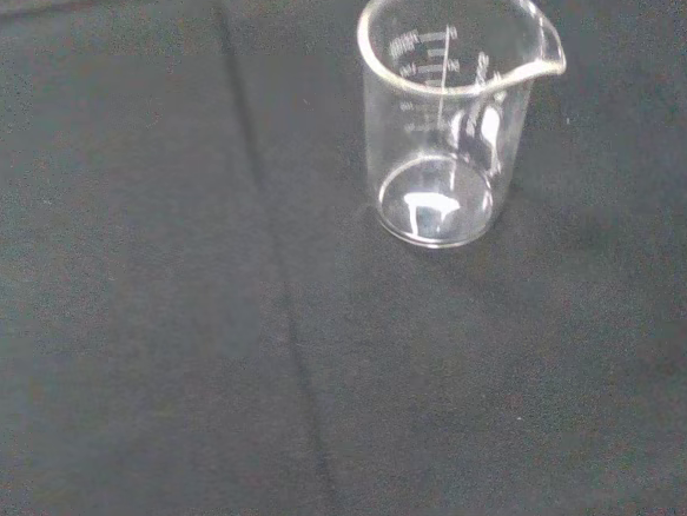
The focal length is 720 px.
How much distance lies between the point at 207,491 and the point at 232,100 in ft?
0.755

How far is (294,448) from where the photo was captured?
12.12 inches

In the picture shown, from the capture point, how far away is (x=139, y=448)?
1.021 feet

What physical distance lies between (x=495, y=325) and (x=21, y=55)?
342mm

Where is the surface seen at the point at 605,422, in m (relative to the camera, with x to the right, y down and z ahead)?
(0.110, 0.070, 0.307)

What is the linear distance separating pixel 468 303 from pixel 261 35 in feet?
0.753

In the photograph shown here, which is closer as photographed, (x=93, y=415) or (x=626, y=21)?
(x=93, y=415)

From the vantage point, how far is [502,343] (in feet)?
1.082

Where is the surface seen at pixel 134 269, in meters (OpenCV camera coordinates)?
(-0.105, 0.006, 0.364)

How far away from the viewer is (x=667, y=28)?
443 mm

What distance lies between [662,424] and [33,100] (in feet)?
1.259

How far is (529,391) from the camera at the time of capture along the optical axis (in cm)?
31.6

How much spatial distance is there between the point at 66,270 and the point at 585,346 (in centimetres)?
25.4

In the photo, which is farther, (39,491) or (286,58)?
(286,58)

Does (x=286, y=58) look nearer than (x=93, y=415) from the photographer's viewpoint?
No

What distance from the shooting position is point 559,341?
32.9 centimetres

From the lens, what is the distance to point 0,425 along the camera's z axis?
321mm

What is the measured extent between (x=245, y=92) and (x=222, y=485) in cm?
23.4

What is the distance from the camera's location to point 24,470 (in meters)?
0.308

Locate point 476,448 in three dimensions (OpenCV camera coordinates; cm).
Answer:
(5.6, 8.0, 30.3)

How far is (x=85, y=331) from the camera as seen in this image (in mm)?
345
